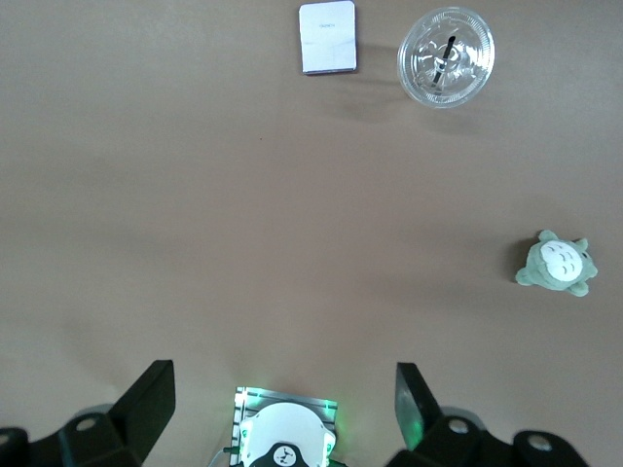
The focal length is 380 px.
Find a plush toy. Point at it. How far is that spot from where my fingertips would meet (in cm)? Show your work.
Where the fingertips would meet: at (289, 372), depth ≈ 16.4 cm
Plush toy: at (559, 265), depth ≈ 53.9 cm
Ahead = object depth - fingertip depth = 53.9 - 16.4 = 37.5 cm
Right of the fingertips ≈ 36.5 cm
Down from the fingertips ≈ -1.6 cm
Straight-line distance = sqrt(ahead^2 + right^2 + down^2) = sqrt(37.5^2 + 36.5^2 + (-1.6)^2) = 52.4 cm
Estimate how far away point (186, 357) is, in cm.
70.8
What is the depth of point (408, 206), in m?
0.591
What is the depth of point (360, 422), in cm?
73.1
